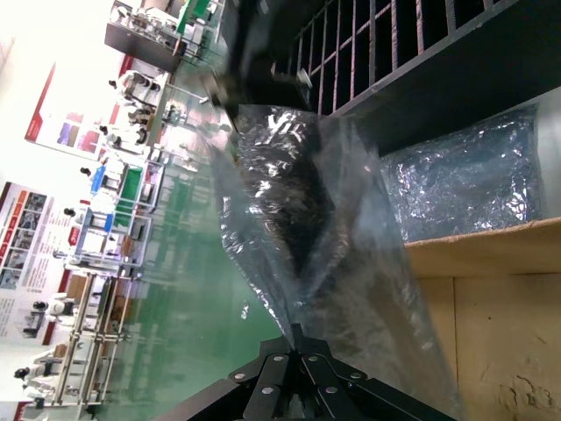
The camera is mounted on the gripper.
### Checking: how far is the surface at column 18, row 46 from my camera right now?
Maybe 6.463m.

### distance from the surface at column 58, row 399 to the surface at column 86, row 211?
Around 3.221m, point to point.

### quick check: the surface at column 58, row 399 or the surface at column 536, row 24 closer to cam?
It looks like the surface at column 536, row 24 is nearer.

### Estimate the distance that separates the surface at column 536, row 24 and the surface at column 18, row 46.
Close to 8.551m.

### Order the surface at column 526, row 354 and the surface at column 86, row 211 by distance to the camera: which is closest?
Going with the surface at column 526, row 354.

